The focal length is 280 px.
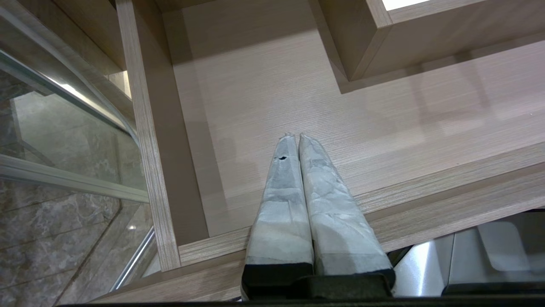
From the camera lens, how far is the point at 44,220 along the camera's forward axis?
23.34 inches

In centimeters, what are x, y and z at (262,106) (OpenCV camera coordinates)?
(-1.5, -7.6, 39.7)

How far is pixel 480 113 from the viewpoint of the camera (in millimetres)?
396

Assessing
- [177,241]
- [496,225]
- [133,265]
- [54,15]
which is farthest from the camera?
[133,265]

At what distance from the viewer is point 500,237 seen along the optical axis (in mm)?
372

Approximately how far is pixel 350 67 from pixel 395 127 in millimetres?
106

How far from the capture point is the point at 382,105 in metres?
0.399

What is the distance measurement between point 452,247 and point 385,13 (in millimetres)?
309

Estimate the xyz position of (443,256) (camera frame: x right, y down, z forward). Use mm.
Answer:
(226, 129, 367)

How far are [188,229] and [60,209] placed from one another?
0.489 metres

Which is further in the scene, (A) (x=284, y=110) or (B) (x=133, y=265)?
(B) (x=133, y=265)

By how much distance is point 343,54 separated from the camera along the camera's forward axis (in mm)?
396

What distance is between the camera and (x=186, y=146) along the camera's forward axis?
0.362 metres

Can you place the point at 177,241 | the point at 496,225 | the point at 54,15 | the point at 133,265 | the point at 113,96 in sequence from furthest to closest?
the point at 133,265 → the point at 113,96 → the point at 496,225 → the point at 54,15 → the point at 177,241

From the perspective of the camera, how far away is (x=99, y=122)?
0.419m

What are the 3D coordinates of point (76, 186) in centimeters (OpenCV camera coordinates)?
(-23.4, 3.2, 32.8)

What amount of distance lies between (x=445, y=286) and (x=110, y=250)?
59.6 centimetres

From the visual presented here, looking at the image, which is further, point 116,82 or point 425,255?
point 116,82

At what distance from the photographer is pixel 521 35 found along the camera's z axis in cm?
41.5

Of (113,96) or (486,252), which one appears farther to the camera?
(113,96)

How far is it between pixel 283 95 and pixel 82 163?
0.932 feet

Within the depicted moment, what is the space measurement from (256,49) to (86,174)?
29.3 centimetres

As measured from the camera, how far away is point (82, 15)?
1.163 ft
